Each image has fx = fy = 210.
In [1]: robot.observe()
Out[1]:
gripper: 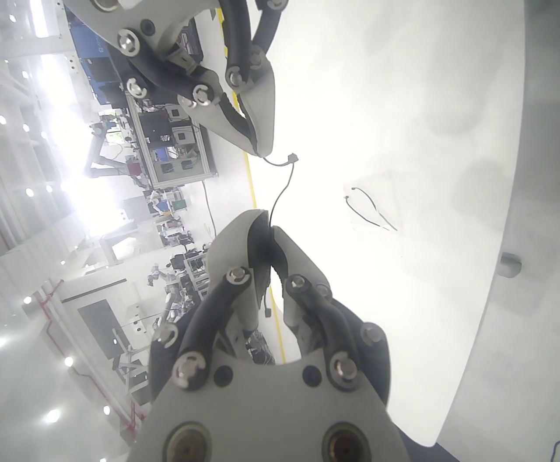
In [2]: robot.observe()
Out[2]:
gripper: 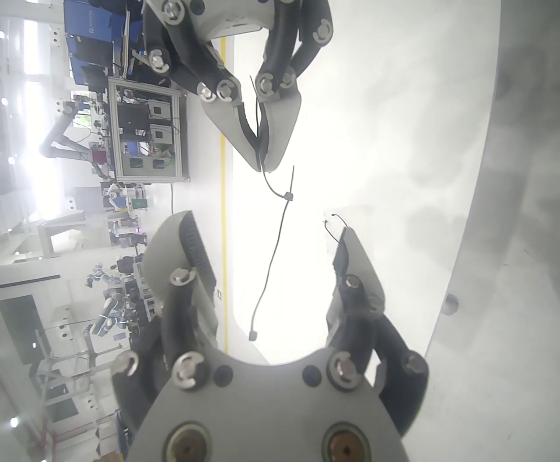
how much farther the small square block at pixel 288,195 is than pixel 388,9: 0.22 meters
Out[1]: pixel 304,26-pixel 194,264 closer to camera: pixel 304,26
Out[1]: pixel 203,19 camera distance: 2.07 meters
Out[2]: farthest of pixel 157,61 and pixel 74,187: pixel 74,187
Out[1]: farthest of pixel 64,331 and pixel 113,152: pixel 64,331
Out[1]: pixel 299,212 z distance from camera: 0.51 meters
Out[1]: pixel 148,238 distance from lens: 6.10 meters
